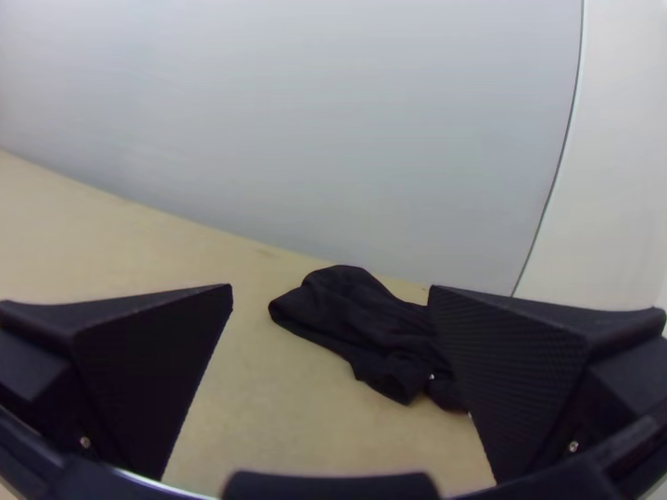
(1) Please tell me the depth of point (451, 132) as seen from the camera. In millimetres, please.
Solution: 571
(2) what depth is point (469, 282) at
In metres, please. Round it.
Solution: 0.69
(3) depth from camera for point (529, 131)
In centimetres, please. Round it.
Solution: 58
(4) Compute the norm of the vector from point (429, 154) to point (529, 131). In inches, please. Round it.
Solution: 10
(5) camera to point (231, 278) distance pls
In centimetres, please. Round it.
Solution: 41
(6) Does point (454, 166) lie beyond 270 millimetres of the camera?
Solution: Yes.
